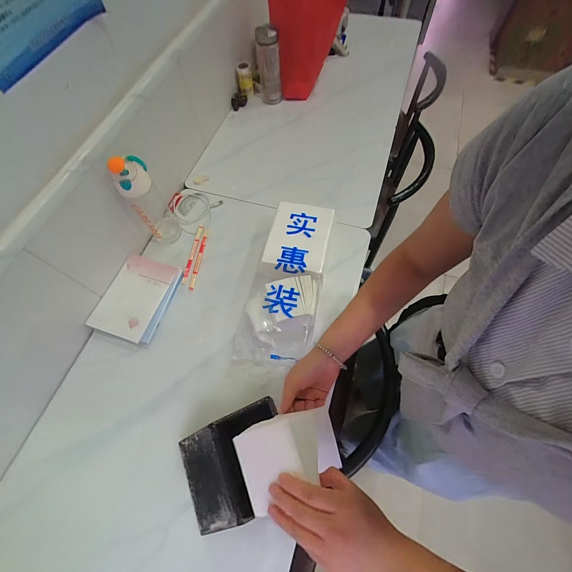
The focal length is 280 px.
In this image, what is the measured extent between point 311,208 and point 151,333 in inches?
19.48

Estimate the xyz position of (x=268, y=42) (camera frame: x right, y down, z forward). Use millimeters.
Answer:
(-55, -774, 896)

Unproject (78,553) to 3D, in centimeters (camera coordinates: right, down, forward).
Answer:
(-37.8, 48.7, 51.5)

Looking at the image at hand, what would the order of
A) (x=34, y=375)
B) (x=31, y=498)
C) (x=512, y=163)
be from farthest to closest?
(x=34, y=375) → (x=31, y=498) → (x=512, y=163)

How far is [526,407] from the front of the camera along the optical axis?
216 millimetres

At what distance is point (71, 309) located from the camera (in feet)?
2.135

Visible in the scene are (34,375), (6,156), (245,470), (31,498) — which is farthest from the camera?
(34,375)

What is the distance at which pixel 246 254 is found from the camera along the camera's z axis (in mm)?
789

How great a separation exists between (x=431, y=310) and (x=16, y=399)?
85.0 centimetres

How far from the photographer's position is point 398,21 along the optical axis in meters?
1.509

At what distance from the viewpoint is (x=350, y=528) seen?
0.931ft

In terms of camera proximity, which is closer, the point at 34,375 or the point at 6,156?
the point at 6,156

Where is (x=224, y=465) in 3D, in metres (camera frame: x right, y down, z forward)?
(-0.108, 0.319, 0.500)

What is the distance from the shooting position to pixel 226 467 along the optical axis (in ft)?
1.640

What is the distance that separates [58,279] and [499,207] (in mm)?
776

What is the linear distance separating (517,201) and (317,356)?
313 millimetres

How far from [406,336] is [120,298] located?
0.659m

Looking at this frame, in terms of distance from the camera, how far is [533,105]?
0.198 m

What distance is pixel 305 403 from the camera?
0.460m

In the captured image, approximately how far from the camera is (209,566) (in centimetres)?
50.8

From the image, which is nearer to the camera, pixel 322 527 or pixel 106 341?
pixel 322 527

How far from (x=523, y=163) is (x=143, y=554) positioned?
0.787m
